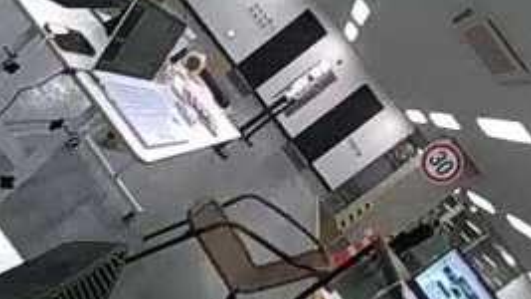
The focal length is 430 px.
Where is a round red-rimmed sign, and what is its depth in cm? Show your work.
Pixel: (442, 162)
Endpoints: (443, 140), (443, 184)
Size in the image = 184 - 140 = 44 px
True size ≈ 47.3 cm
Depth = focal length × true size / size in the image = 430 × 47.3 / 44 = 462.2 cm
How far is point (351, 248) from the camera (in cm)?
456.1
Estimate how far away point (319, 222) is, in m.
7.155
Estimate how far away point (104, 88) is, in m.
1.063
